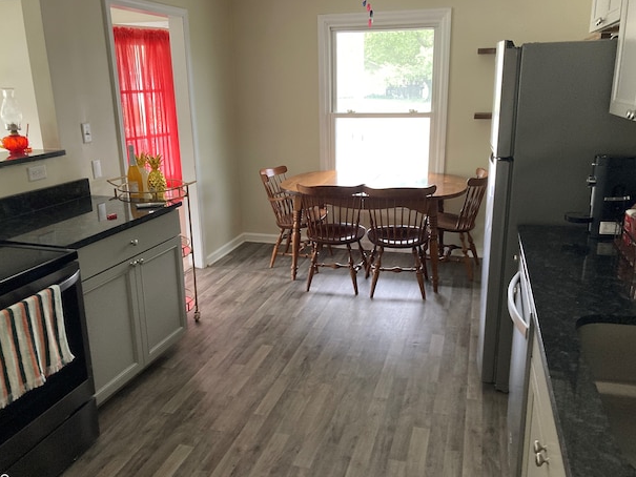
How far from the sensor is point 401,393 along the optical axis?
278 cm

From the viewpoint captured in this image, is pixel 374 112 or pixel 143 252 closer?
pixel 143 252

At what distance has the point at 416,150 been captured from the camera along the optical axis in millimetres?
4906

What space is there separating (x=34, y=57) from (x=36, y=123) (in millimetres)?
1126

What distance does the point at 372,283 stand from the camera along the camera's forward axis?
13.2 ft

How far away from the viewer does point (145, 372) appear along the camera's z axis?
2999 millimetres

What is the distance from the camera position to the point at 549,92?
7.70 feet

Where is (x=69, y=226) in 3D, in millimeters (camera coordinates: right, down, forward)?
(-1195, -58, 2591)

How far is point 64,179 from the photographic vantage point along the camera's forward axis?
3.08 meters

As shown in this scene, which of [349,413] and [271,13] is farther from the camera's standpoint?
[271,13]

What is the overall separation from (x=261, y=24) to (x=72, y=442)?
3963 mm

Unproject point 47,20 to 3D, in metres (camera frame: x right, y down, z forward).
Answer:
(-1.45, -1.17, 2.89)

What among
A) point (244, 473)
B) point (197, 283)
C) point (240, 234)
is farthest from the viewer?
point (240, 234)

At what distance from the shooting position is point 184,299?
322 cm

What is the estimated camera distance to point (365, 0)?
4372 mm

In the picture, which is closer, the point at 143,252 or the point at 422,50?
the point at 143,252

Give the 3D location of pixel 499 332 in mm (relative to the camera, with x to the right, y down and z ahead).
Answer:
(903, 468, 2676)

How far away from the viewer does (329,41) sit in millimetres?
4843

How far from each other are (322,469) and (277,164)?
11.5 ft

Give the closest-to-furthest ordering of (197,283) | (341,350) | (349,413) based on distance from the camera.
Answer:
(349,413) → (341,350) → (197,283)

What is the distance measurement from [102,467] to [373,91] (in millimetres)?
3767

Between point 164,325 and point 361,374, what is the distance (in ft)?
3.72

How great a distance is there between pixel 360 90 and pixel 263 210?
59.3 inches
